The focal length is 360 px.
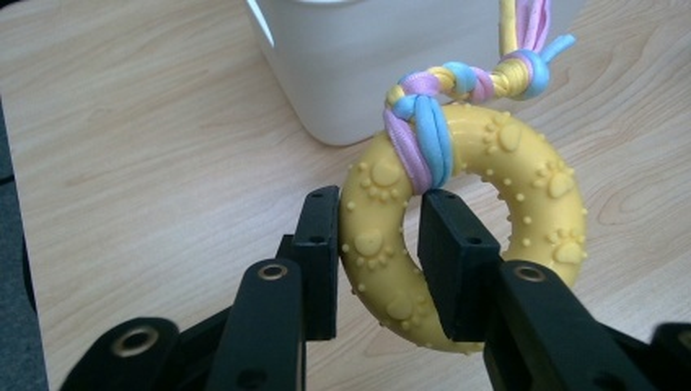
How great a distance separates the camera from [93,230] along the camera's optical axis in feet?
0.896

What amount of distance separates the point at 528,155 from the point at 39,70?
42.9 cm

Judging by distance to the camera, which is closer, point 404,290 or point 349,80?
point 404,290

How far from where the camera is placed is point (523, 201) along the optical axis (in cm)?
8.2

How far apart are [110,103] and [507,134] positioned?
35.2 cm

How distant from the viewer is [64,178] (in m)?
0.290

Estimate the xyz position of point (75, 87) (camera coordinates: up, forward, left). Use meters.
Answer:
(0.101, 0.324, 0.250)

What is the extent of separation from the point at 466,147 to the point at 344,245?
0.120 feet

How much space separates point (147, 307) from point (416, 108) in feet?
0.831

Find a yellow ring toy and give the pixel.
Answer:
(523, 202)

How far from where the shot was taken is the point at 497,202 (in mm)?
278

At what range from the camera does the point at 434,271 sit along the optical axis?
82 millimetres

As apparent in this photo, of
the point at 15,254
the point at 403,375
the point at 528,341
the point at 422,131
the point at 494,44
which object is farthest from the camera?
the point at 15,254

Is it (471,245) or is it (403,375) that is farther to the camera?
(403,375)

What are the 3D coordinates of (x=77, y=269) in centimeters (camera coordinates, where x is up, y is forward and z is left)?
(-5.5, 26.2, 20.1)

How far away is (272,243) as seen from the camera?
26.8 centimetres

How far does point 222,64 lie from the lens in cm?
33.2

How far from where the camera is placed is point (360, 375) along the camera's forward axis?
0.234 metres
